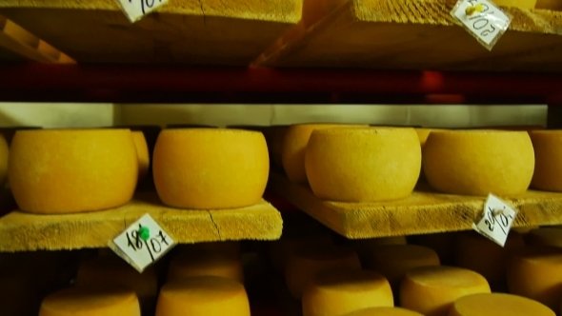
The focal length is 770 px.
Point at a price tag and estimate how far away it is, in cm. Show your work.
Pixel: (142, 243)
Edges: (113, 250), (170, 237)
Size in the image = √((170 - 113)² + (250 - 237)²) = 58 px
Physical size ≈ 8.9 cm
Depth = focal length × physical size / size in the image = 770 × 8.9 / 58 = 118.2 cm
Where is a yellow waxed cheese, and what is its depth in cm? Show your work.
Pixel: (72, 169)
Edges: (8, 172), (137, 167)
Size in the image = √((137 - 8)² + (172 - 167)²) = 129 px
Physical size ≈ 20.2 cm
Depth = focal length × physical size / size in the image = 770 × 20.2 / 129 = 120.6 cm
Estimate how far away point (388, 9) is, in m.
1.194
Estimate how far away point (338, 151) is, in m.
1.281
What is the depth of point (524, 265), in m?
1.483
